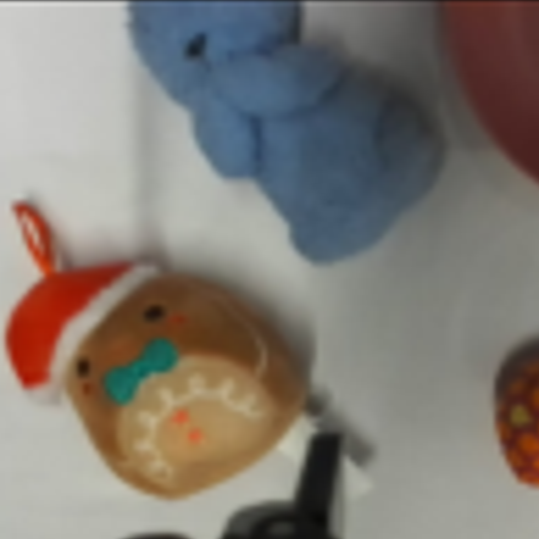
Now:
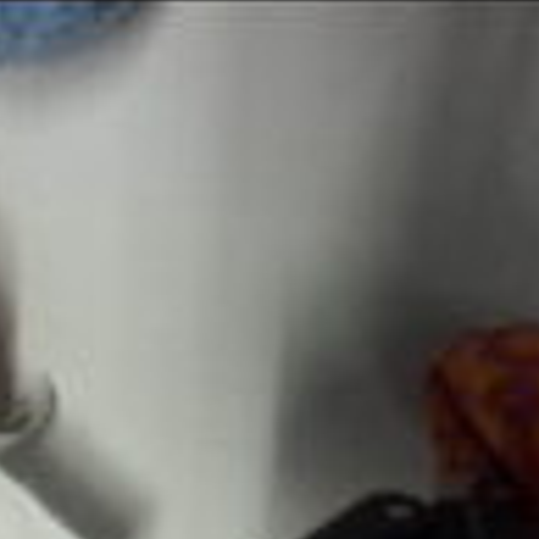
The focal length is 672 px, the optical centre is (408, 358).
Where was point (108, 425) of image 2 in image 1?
[355, 409]
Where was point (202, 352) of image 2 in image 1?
[404, 374]
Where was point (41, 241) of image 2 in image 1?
[330, 324]
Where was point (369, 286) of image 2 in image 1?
[487, 340]
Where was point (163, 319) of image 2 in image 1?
[386, 358]
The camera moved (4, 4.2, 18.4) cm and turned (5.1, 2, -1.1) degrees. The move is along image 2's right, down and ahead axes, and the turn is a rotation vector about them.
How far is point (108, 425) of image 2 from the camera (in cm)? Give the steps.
Match in image 1: (355, 409)
Lens distortion: small
With the camera's turn undone = (355, 409) rotated by (-5.1, -2, 1.1) degrees = (329, 469)
Disparity in x = 329 − 108 = 221 px
Pixels from centre = 329 − 408 = -79 px
Depth = (focal length × move right − pixels from centre × move ahead) ÷ disparity = (672 × 4 − (-79) × 18.4) ÷ 221 = (2688 − (-1453.6)) ÷ 221 = 4141.6 ÷ 221 = 18.7 cm
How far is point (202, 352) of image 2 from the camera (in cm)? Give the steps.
Match in image 1: (404, 374)
Lens distortion: small
With the camera's turn undone = (404, 374) rotated by (-5.1, -2, 1.1) degrees = (380, 434)
Disparity in x = 380 − 202 = 178 px
Pixels from centre = 380 − 408 = -28 px
Depth = (focal length × move right − pixels from centre × move ahead) ÷ disparity = (672 × 4 − (-28) × 18.4) ÷ 178 = (2688 − (-515.2)) ÷ 178 = 3203.2 ÷ 178 = 18.0 cm
